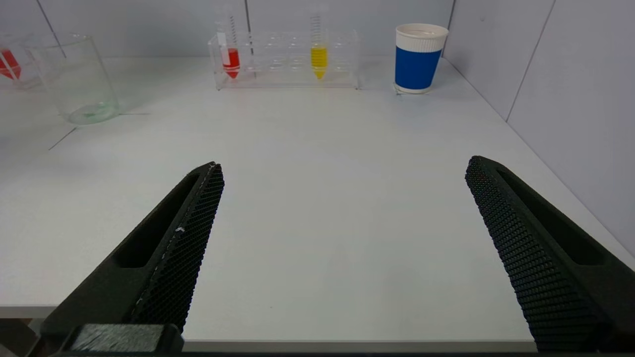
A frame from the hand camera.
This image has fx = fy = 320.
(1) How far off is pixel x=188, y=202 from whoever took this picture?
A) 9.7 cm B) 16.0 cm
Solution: A
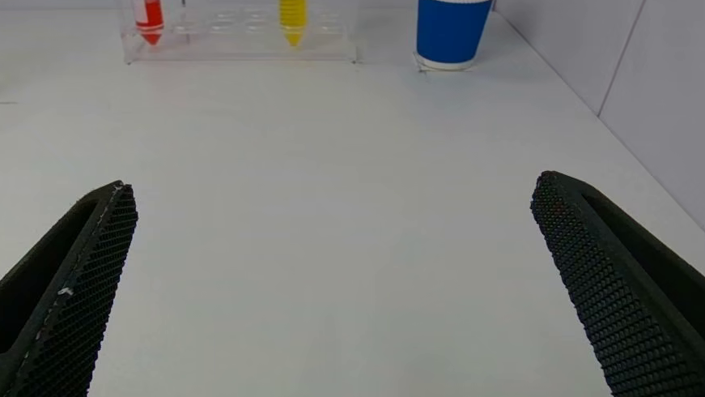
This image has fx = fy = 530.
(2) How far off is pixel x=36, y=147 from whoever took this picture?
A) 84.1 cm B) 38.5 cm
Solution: B
